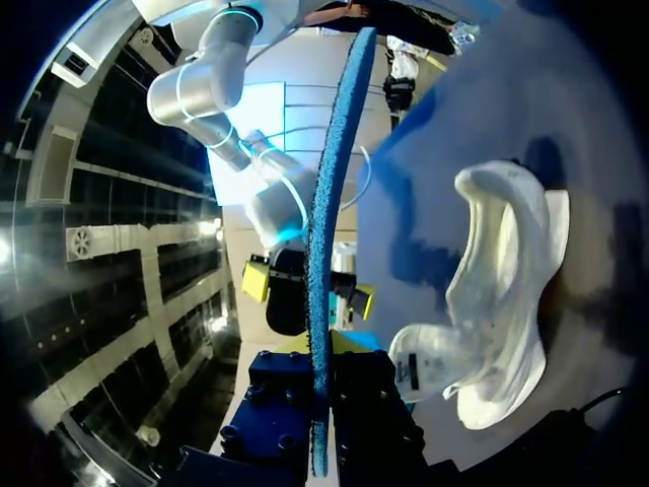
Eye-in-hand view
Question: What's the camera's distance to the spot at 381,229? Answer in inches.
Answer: 26.1in

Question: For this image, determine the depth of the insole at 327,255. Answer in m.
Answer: 0.064m

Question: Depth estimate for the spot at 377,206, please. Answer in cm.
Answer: 69.9cm

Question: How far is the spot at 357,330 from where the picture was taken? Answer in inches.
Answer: 36.1in

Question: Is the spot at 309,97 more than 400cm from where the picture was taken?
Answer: No

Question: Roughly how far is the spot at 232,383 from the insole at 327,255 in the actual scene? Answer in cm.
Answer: 657.8cm

